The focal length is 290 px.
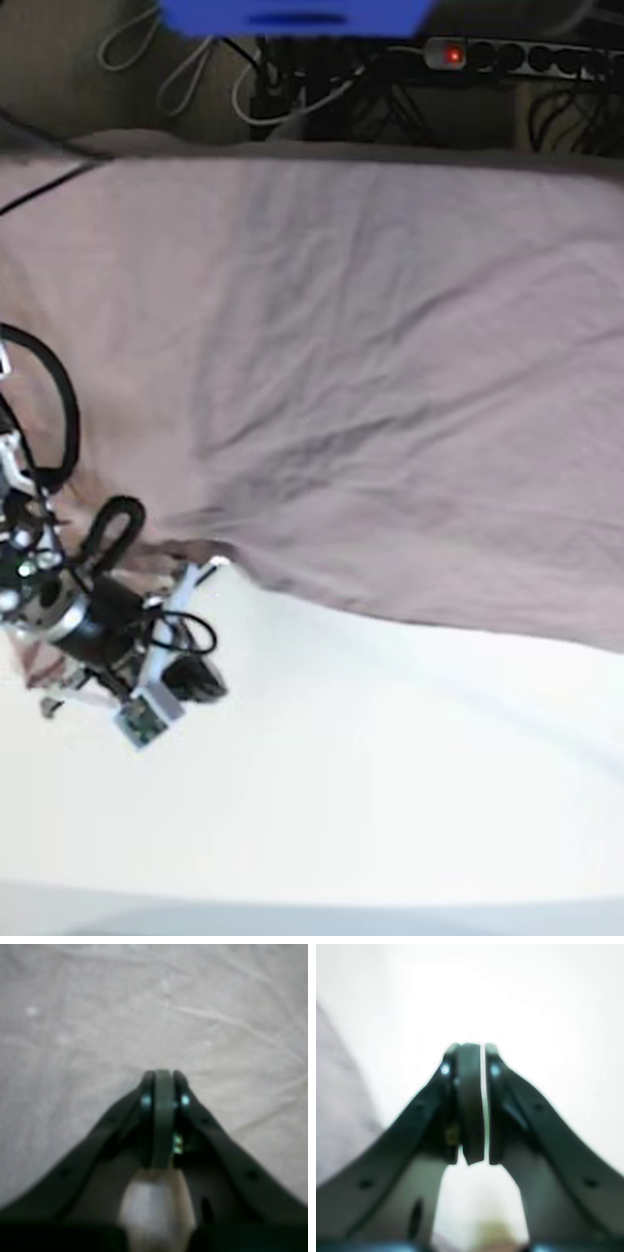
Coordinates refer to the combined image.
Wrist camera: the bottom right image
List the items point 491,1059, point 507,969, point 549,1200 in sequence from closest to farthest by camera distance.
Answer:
1. point 549,1200
2. point 491,1059
3. point 507,969

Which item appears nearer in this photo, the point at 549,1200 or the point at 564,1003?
the point at 549,1200

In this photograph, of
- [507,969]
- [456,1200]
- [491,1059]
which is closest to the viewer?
[491,1059]

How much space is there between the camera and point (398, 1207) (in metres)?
0.063

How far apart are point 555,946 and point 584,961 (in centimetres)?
2.7

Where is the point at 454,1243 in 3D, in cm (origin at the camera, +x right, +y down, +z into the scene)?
(-0.8, 7.6, 15.4)

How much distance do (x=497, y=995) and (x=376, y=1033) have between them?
3.69 inches

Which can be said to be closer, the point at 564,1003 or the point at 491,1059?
the point at 491,1059

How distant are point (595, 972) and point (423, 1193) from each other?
0.757 feet

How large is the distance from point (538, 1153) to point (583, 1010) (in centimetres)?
18.0

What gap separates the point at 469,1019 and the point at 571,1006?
8.1 cm

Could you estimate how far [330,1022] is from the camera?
19.8 centimetres

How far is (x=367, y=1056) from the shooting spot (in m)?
0.194

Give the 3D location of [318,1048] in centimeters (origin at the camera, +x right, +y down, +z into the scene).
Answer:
(-10.1, -3.4, 19.4)

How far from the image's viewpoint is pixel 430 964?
22.3 cm

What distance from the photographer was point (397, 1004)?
0.207 meters

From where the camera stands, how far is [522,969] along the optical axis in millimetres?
227

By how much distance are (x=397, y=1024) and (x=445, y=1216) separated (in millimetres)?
129

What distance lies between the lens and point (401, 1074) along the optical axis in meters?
0.189

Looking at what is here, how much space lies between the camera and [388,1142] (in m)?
0.073

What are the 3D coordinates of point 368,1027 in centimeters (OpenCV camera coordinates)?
(-7.0, -4.9, 19.9)

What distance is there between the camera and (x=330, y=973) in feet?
0.701

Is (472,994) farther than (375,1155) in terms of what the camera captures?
Yes
